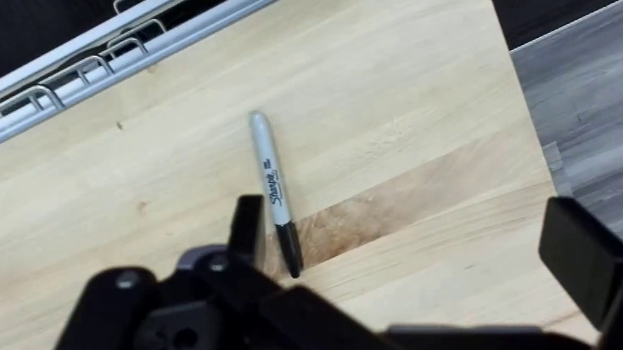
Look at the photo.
Question: Does the spot at column 399, row 163 fall at a range of less than 26 cm from the camera? Reply YES or NO.
Answer: NO.

Question: Find the real distance, not the image one, between the wooden tabletop at column 397, row 89 and the spot at column 610, row 132. Give it in centimetres. Not visible? Then just say null.
Answer: 117.7 cm.

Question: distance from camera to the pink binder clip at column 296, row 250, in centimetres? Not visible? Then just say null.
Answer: null

Question: Give the pixel coordinates of a marker. Not visible? Then just say null.
Answer: column 274, row 184

